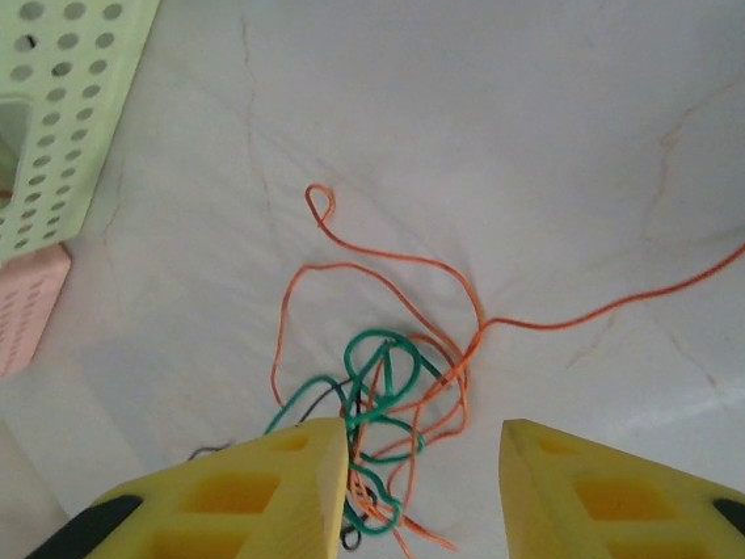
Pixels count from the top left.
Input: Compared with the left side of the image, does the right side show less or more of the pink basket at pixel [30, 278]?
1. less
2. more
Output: 1.
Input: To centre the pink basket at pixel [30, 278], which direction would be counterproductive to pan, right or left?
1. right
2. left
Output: 1.
